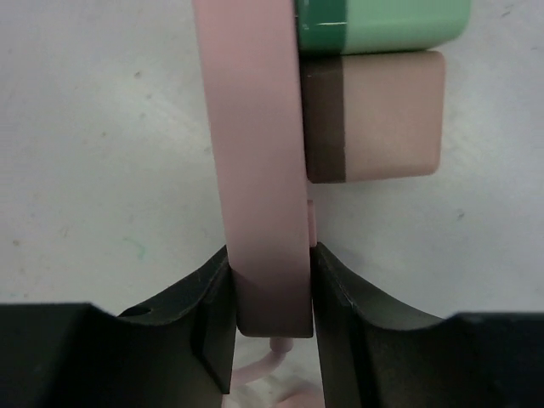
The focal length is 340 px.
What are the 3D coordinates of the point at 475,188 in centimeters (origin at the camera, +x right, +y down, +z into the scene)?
(8.0, -0.9, 13.5)

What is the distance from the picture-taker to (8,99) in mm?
147

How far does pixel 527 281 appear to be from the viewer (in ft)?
0.475

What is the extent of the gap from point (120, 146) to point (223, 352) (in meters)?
0.100

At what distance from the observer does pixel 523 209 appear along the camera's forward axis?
0.443ft

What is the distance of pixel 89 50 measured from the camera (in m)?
0.136

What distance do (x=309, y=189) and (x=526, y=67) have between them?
0.090 metres

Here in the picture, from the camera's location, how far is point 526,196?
13.3cm

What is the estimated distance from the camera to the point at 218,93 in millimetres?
96

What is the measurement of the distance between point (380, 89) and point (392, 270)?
83 mm

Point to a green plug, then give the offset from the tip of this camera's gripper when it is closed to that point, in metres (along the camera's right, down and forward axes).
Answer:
[382, 21], offset (0.030, -0.069, -0.059)

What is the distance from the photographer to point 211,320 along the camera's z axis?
0.083 m

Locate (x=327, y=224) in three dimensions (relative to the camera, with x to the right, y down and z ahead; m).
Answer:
(0.021, 0.007, 0.148)

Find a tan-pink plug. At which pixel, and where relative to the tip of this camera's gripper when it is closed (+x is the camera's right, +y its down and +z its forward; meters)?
(378, 115), offset (0.033, -0.047, -0.045)

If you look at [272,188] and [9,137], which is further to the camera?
[9,137]

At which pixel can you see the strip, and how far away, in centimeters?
[255,127], 9.9 centimeters

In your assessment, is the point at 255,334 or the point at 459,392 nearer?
the point at 459,392

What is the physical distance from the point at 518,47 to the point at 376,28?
0.211 feet

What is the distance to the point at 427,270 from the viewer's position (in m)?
0.149

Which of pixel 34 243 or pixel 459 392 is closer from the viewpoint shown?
pixel 459 392
